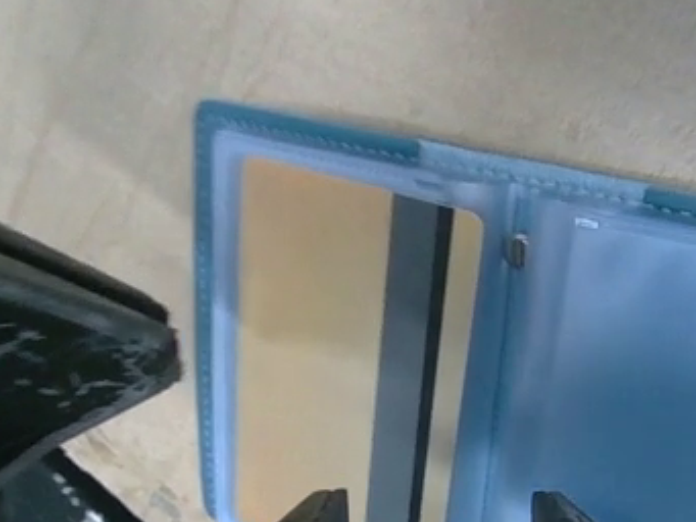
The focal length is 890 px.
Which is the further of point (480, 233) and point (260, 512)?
point (260, 512)

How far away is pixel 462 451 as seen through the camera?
16.8 centimetres

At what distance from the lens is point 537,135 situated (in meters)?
0.151

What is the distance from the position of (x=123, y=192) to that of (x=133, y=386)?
0.069 meters

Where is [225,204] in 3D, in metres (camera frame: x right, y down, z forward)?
(-0.026, -0.012, 0.199)

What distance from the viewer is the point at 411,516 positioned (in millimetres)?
179

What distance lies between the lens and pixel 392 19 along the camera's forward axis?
0.164m

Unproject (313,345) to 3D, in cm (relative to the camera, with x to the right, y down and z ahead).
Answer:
(-0.7, 1.8, 18.8)

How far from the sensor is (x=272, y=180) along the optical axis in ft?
0.618

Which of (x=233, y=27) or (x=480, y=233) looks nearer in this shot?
(x=480, y=233)

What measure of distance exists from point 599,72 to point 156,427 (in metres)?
0.149

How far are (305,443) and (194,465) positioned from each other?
0.154 feet

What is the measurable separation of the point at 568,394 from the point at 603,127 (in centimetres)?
4.6

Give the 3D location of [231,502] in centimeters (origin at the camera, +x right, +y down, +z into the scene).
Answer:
(-2.9, 6.0, 21.8)

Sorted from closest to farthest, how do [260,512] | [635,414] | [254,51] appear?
[635,414]
[254,51]
[260,512]

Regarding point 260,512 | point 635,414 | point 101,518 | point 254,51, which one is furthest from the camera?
point 101,518

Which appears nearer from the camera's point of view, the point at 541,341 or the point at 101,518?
the point at 541,341

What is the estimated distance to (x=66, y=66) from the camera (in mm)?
224

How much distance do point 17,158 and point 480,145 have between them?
0.138m

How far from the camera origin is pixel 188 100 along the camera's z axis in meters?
0.201

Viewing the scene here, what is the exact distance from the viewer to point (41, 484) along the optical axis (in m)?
0.271

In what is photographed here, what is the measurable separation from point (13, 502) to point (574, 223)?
214mm

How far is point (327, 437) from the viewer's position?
0.190 meters
